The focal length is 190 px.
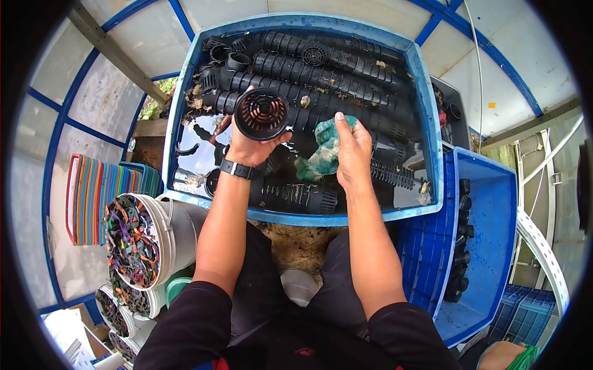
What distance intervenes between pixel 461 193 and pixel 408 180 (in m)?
0.690

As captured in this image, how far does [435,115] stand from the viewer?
43.2 centimetres

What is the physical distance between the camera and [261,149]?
33.1 centimetres

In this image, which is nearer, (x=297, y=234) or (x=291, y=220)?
(x=291, y=220)

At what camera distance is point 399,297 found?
0.281 meters

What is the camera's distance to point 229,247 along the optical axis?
289mm

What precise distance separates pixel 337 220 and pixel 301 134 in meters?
0.227

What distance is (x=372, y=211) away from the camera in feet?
0.987

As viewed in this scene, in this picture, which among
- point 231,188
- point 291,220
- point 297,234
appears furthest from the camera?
point 297,234

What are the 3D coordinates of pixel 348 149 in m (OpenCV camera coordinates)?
(0.074, -0.061, 0.293)

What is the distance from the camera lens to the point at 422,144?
485 mm

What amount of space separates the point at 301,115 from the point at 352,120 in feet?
0.538

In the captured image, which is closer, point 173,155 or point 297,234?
point 173,155

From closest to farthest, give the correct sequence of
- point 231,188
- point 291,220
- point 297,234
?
point 231,188, point 291,220, point 297,234

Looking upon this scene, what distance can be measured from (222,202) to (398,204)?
1.382ft

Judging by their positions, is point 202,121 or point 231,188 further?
point 202,121

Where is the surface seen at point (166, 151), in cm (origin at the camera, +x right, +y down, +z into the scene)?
(-37.1, -9.9, 41.4)

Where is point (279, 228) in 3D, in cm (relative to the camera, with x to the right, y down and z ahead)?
(-10.5, 19.2, 86.4)

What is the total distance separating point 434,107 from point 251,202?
0.595 m

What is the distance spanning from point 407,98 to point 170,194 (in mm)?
798

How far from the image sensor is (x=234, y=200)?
310mm

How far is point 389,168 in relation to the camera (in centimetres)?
45.5

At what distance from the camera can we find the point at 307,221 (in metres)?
0.427
